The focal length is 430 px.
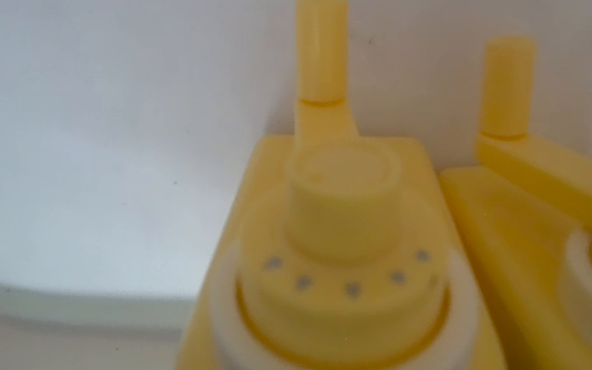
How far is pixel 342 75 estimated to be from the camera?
0.10 m

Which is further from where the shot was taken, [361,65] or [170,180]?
[170,180]

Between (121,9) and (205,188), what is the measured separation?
5.1cm

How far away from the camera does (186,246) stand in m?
0.14

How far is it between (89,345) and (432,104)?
137 mm

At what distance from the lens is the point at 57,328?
16.0cm

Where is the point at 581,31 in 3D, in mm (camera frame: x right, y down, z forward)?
(75, -37, 103)

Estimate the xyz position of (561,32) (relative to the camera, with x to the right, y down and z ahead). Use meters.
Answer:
(0.070, -0.037, 0.103)

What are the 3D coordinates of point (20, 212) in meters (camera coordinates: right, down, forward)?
(-0.083, 0.007, 0.141)

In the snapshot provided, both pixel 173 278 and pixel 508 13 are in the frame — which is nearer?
pixel 508 13

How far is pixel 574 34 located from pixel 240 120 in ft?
0.30

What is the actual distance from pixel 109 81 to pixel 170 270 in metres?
0.06

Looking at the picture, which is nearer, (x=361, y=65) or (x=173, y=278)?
(x=361, y=65)

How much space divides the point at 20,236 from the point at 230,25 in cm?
9.4

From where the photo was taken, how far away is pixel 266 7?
0.11 meters

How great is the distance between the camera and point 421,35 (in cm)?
10.7

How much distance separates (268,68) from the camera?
11.4cm

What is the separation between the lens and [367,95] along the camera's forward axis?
0.12 meters

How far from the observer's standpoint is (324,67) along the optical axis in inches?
4.00

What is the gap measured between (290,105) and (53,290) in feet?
0.33

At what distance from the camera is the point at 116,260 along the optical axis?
5.76 inches
